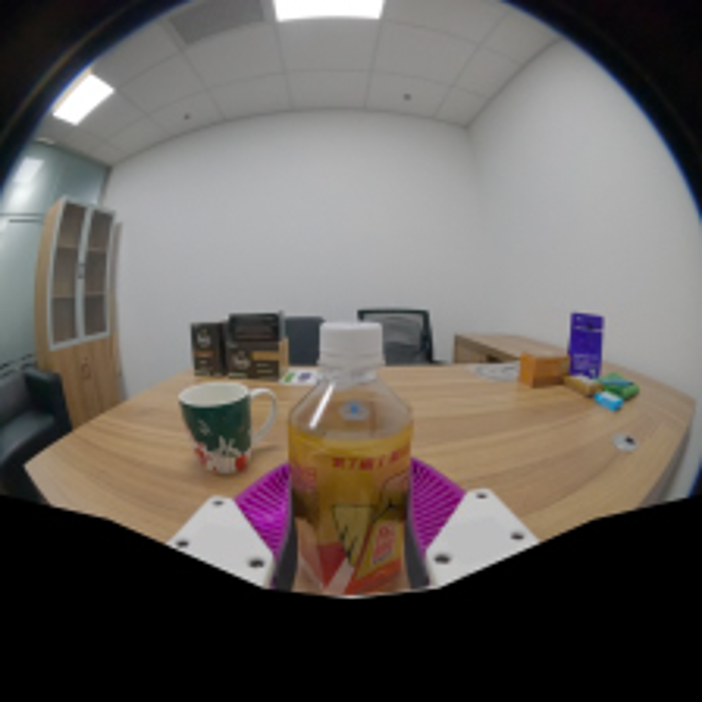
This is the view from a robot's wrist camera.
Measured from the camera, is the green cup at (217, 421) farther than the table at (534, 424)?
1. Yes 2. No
2. No
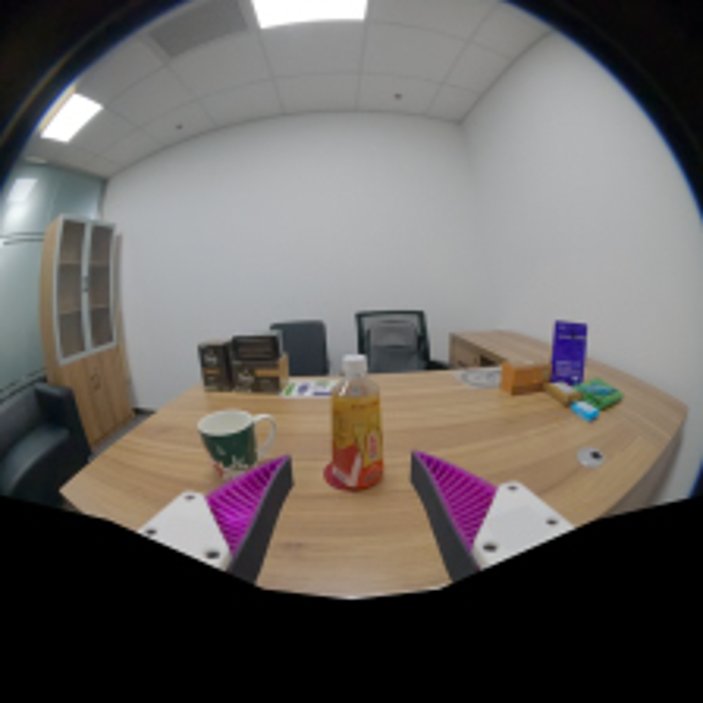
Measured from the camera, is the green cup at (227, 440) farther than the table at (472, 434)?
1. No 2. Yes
1. No
